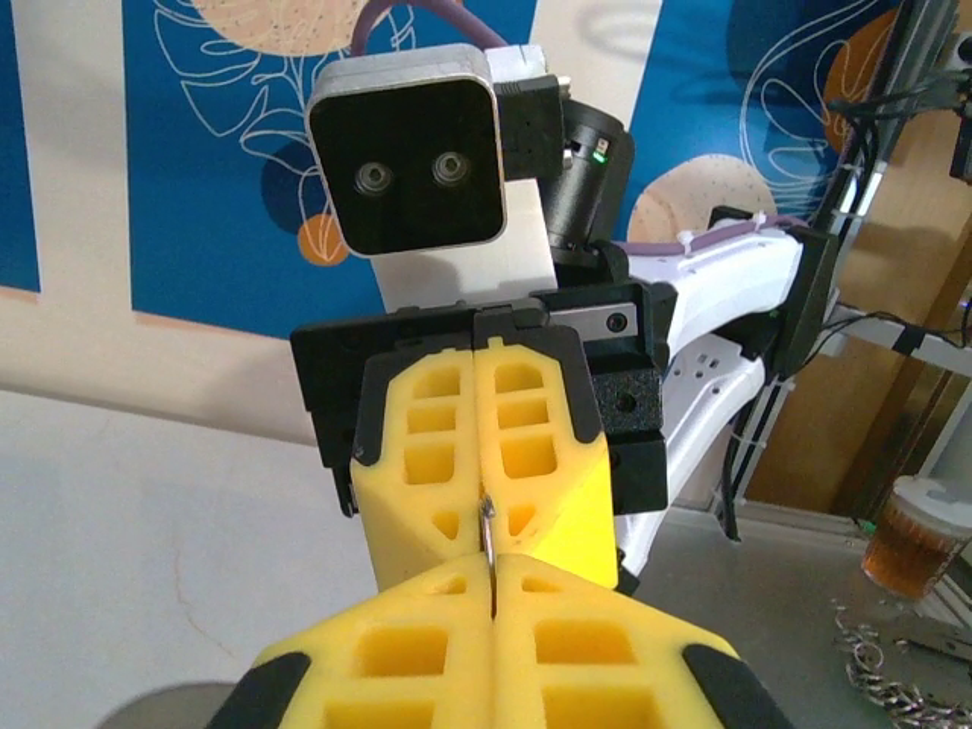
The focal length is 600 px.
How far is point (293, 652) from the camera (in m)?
0.07
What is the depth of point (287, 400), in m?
0.77
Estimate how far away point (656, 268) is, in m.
0.36
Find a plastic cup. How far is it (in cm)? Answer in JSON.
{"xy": [922, 524], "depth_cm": 66.7}
